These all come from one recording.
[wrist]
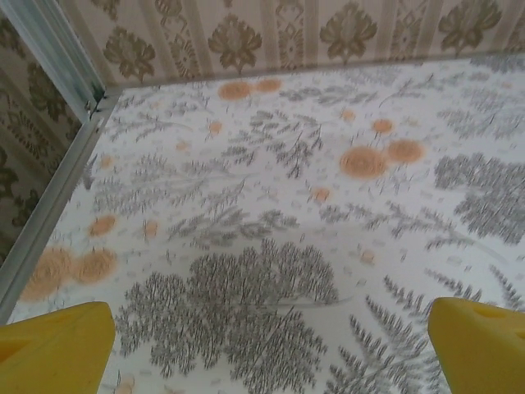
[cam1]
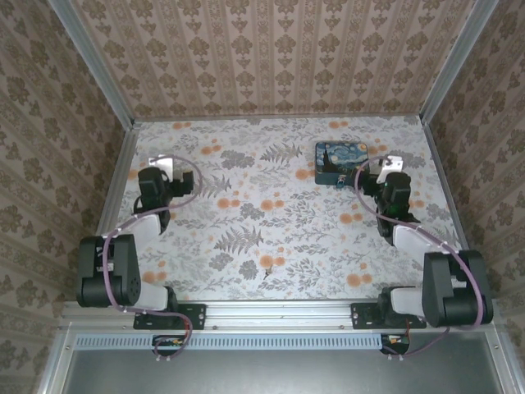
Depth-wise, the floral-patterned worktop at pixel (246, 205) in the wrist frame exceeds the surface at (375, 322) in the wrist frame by 6.9cm.
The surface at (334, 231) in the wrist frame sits 24.8cm from the camera.
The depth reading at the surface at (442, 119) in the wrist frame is 31.3cm.
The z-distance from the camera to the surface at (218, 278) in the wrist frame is 23.5cm.
